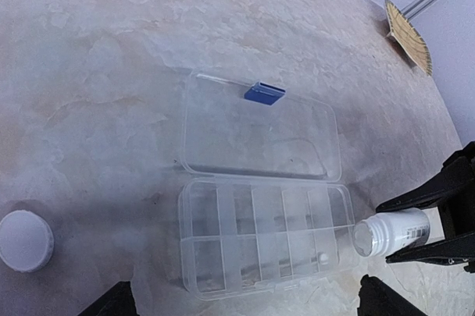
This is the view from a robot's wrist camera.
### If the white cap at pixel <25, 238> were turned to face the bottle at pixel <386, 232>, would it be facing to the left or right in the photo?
Right.

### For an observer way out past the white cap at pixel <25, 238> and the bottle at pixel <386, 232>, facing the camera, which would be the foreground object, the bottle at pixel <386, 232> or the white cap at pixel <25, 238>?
The bottle.

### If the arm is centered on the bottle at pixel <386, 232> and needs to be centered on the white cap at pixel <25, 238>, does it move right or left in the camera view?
Left.

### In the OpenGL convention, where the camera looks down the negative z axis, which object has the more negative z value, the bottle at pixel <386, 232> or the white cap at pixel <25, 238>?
The bottle.

